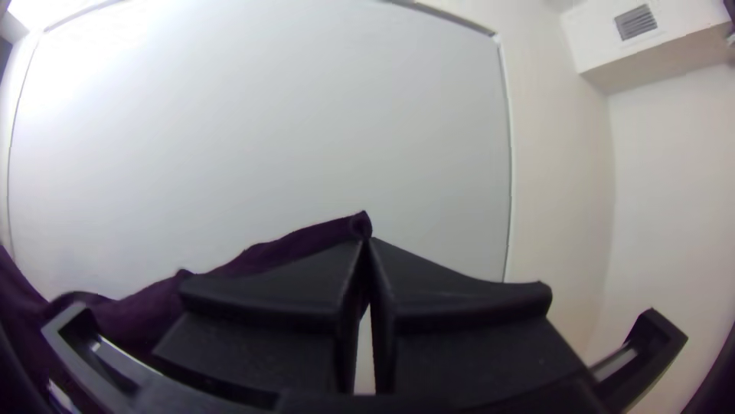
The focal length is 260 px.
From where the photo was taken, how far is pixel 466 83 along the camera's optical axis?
2.200 ft

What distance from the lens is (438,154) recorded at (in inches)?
24.71

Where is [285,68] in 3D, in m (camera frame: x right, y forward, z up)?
(-0.183, 0.532, 0.239)

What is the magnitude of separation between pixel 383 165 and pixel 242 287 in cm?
54.9

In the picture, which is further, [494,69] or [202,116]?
[494,69]

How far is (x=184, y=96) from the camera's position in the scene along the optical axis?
46.0cm

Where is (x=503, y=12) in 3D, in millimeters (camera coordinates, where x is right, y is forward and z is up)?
(514, 762, 620)

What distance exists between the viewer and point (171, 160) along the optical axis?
0.449 metres

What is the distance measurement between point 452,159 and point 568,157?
0.591m

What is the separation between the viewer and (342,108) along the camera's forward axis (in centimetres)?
56.5

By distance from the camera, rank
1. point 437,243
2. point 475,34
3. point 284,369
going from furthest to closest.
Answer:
point 475,34, point 437,243, point 284,369

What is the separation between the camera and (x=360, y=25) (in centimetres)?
59.1

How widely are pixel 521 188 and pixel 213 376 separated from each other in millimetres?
845

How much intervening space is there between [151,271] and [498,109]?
1.018m

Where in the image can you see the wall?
(76, 76)

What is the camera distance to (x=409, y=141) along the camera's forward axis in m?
0.607

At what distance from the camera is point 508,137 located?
27.78 inches

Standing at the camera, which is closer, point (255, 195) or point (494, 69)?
point (255, 195)
